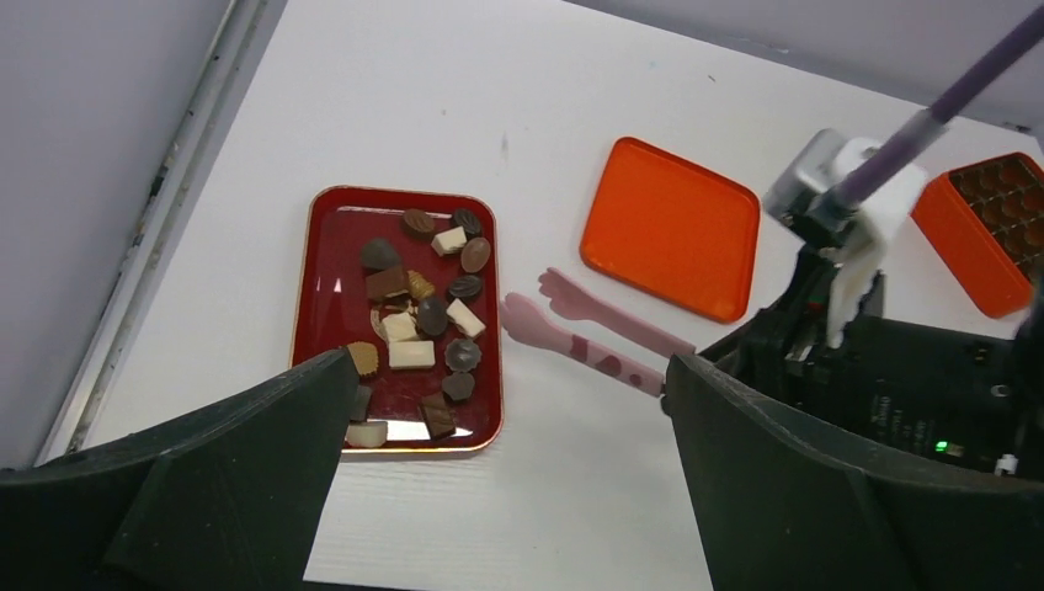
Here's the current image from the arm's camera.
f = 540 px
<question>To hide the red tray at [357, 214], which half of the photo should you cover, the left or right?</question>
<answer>left</answer>
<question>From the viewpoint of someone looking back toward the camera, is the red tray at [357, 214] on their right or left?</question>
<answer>right</answer>
